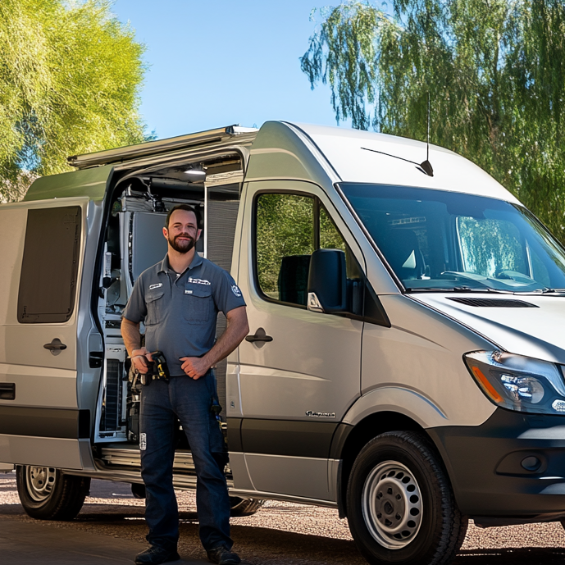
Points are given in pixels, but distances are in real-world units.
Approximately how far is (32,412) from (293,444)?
2.81 meters

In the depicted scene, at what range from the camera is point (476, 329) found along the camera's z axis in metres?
7.02

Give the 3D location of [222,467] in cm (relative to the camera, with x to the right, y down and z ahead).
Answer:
(-38, 118, 789)

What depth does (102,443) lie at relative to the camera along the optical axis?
952 centimetres

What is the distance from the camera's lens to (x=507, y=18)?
1956 centimetres

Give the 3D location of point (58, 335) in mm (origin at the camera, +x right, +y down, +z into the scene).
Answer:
(-1757, 419, 9723)

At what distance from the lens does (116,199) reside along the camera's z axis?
10193 mm

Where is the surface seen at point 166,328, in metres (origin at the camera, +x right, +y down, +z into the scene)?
(-0.73, 0.29, 7.74)

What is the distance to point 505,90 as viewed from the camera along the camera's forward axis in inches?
739

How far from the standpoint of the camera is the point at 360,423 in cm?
763

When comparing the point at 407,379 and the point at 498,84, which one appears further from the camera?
the point at 498,84

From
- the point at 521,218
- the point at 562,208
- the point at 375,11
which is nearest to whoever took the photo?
the point at 521,218

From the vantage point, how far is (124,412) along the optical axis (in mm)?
9784

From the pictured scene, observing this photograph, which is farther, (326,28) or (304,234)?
(326,28)

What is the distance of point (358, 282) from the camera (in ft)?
24.9

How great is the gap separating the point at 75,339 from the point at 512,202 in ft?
11.5

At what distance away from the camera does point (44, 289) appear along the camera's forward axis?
1004 centimetres

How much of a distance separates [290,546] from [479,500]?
2415 millimetres

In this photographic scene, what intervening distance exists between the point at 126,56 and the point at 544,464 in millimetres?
13499

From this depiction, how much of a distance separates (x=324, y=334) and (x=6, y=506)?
18.8ft

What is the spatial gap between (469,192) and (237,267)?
5.72 feet

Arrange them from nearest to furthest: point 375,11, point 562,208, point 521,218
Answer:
1. point 521,218
2. point 562,208
3. point 375,11
